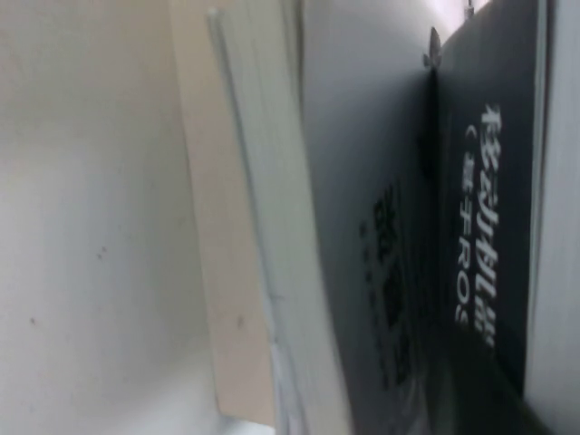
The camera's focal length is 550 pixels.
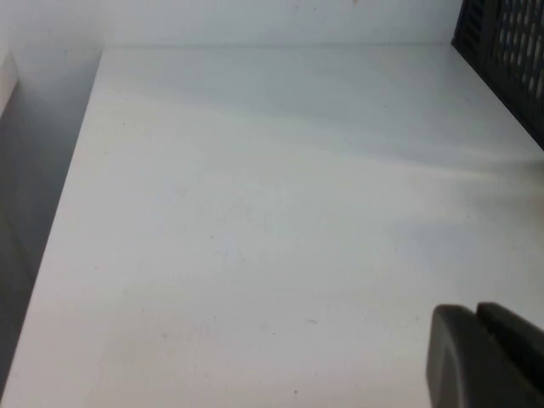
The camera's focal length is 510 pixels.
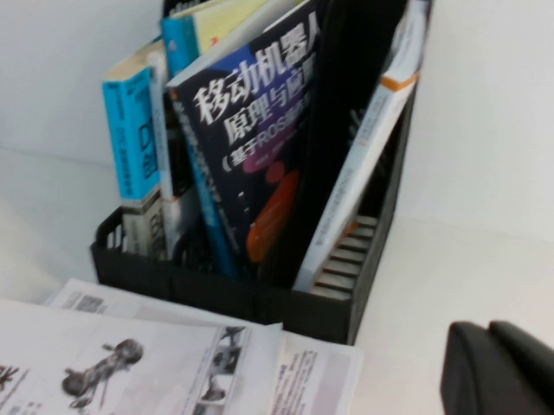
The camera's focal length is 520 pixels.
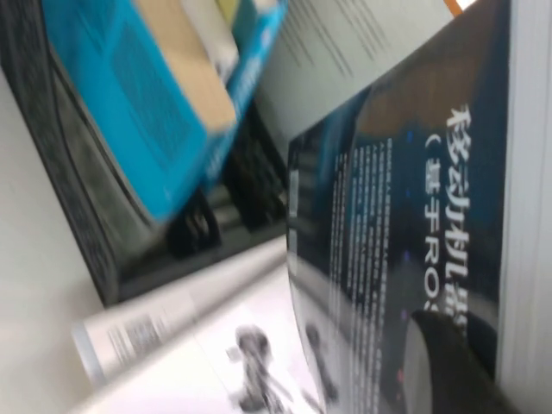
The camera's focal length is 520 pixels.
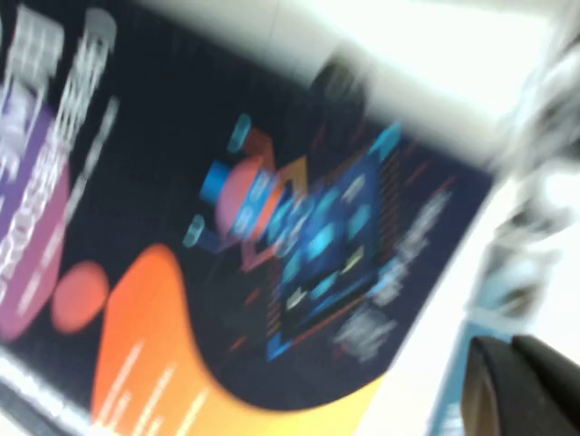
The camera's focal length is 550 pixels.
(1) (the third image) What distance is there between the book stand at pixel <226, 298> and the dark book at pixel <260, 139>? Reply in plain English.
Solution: approx 5.7in
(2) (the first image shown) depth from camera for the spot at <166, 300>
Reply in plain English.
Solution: I'd say 7.4in.
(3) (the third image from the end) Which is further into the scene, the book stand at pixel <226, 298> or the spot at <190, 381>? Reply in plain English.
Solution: The book stand at pixel <226, 298> is farther.
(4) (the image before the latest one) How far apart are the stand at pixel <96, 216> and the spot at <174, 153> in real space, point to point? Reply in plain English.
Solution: ~5.1in
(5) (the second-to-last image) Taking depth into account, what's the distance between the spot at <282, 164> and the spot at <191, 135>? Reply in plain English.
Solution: I'd say 8.5in.
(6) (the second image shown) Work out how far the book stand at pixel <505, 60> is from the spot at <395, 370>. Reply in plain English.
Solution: 13.6in or so.
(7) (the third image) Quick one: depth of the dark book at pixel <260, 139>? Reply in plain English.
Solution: Somewhere near 18.5in.
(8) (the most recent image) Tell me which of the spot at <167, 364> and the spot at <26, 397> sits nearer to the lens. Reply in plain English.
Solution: The spot at <167, 364> is in front.
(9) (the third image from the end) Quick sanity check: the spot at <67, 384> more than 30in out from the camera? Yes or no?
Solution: No
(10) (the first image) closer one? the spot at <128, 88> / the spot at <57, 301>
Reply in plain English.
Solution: Looks like the spot at <57, 301>.
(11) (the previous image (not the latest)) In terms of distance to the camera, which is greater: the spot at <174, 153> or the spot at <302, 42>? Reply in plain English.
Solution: My answer is the spot at <302, 42>.
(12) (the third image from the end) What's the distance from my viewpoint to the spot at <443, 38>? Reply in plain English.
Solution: The camera is 21.0in from the spot at <443, 38>.
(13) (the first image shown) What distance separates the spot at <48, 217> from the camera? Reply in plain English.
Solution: That's 5.9in.
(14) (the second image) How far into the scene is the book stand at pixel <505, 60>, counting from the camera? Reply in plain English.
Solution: Depth: 19.1in.
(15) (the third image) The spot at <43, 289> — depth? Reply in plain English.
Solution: Maybe 22.5in.
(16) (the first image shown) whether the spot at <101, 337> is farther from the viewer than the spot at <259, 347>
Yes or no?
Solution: No
